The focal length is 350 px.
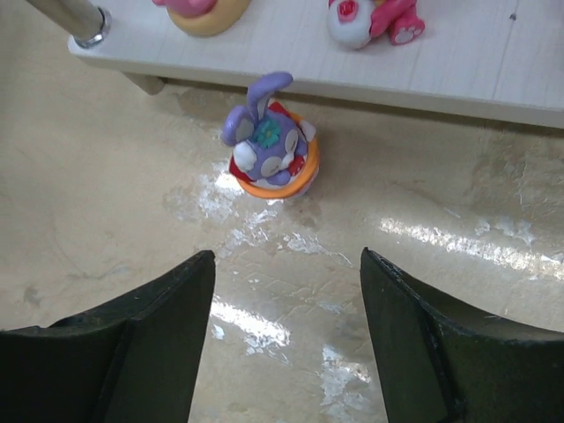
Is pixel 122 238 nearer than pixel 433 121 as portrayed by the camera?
No

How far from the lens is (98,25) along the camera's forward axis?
0.22 meters

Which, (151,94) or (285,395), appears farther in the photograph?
(151,94)

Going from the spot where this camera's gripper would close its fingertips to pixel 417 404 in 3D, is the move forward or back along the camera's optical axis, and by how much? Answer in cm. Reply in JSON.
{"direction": "back", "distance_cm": 6.6}

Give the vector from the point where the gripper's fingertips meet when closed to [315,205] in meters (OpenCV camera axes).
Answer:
(0.019, -0.025, 0.081)

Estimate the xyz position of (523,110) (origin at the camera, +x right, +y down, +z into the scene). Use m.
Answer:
(0.099, -0.045, 0.144)

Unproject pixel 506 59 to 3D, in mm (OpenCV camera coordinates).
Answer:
(93, -67, 147)

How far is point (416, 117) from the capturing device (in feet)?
0.72

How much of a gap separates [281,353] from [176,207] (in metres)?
0.13

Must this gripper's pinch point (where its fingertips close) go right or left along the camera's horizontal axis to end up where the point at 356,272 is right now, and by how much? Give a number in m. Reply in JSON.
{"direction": "right", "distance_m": 0.043}

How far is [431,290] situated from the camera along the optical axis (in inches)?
3.89

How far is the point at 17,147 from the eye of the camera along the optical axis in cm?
33.4

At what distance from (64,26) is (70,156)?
5.00 inches

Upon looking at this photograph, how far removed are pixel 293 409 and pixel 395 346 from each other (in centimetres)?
14.2

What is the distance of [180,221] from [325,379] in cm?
15.0

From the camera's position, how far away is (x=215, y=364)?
0.765ft

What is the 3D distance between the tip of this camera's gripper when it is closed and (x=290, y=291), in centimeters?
8.2

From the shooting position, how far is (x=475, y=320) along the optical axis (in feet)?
0.25

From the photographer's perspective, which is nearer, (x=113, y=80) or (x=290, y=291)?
(x=290, y=291)

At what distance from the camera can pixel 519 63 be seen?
0.14 metres

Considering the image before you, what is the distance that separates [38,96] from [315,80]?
0.31m

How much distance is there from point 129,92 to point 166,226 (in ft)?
0.42

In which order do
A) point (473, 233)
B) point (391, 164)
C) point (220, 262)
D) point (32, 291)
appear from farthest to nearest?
point (32, 291) > point (220, 262) > point (391, 164) > point (473, 233)

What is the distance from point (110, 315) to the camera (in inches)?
3.15

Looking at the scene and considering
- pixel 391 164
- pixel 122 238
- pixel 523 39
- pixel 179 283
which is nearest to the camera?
pixel 179 283

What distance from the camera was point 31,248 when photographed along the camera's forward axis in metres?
0.30

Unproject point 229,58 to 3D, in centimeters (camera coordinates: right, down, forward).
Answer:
(-3.3, -8.8, 19.2)
